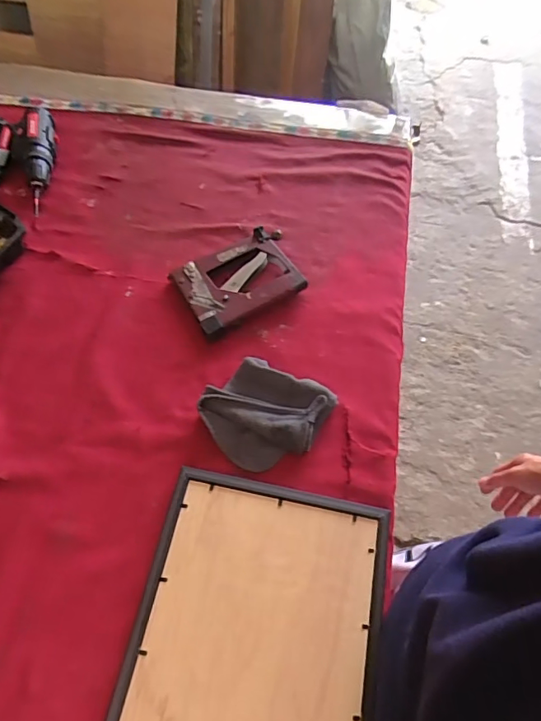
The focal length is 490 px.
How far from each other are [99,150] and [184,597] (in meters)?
0.75

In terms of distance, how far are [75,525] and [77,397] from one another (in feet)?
0.54

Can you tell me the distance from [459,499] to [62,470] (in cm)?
118.2

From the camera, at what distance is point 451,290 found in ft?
5.99

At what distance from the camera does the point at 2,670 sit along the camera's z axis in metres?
0.46

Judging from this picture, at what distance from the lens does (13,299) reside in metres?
0.68

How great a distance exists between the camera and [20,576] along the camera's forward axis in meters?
0.50

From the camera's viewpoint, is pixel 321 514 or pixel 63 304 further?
pixel 63 304

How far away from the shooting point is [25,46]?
1.59 meters

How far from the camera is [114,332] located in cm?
67.0

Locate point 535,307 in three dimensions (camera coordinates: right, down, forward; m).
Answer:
(0.951, -0.190, 1.787)

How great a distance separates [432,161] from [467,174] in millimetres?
157

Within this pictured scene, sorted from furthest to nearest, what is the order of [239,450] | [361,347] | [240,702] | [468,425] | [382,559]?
1. [468,425]
2. [361,347]
3. [239,450]
4. [382,559]
5. [240,702]

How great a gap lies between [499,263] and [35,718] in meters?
1.96

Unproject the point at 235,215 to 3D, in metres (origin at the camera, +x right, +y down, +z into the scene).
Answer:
(-0.057, -0.236, 0.806)

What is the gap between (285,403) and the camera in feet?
1.99

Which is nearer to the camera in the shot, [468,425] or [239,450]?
[239,450]

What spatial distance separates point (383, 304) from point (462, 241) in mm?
1413

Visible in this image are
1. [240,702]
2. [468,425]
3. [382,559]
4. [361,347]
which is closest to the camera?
[240,702]

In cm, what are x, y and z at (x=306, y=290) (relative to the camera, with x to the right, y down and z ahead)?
(5.1, -10.1, 71.2)

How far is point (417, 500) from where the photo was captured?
4.582 ft

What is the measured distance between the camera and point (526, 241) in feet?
6.46

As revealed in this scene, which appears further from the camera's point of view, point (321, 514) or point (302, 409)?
point (302, 409)
